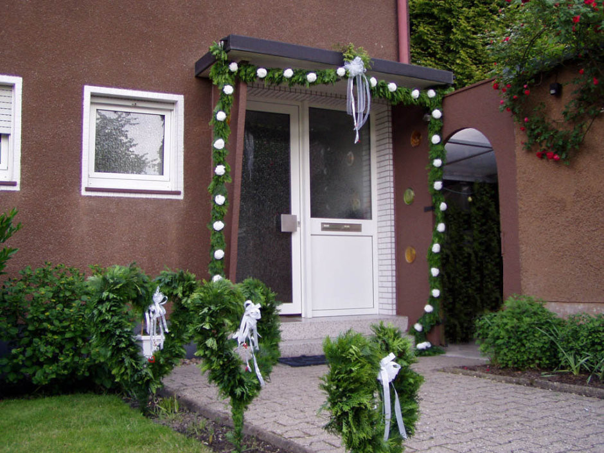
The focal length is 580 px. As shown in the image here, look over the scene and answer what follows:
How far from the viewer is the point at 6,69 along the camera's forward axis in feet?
17.4

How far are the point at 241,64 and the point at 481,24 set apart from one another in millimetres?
10136

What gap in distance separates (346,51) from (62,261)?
345 cm

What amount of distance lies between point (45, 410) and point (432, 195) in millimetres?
4423

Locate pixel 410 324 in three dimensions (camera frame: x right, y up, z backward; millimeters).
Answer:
(1270, -1146, -6809)

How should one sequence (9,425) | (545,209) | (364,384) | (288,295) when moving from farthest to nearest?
1. (288,295)
2. (545,209)
3. (9,425)
4. (364,384)

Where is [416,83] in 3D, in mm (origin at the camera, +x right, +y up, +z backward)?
(1295, 1611, -6594)

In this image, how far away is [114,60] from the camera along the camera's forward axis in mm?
5781

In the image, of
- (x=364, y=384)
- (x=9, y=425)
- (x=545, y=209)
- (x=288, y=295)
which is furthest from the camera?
(x=288, y=295)

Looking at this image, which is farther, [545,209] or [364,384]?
[545,209]

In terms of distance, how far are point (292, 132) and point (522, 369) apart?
3.60 meters

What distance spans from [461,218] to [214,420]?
4490 mm

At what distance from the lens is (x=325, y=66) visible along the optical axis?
5984 mm

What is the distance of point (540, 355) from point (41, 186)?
4.70m

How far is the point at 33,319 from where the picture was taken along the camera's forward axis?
4555mm

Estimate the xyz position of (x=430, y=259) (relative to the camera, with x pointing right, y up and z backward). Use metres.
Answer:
(1.42, -0.37, -6.48)

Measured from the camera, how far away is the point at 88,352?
4578mm

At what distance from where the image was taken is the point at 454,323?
7016 millimetres

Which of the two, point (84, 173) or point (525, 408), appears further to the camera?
point (84, 173)

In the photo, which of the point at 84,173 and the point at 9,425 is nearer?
the point at 9,425

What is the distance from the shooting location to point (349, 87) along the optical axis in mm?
6004

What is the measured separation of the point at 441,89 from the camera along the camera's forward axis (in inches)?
261

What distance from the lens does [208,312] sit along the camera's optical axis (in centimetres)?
286
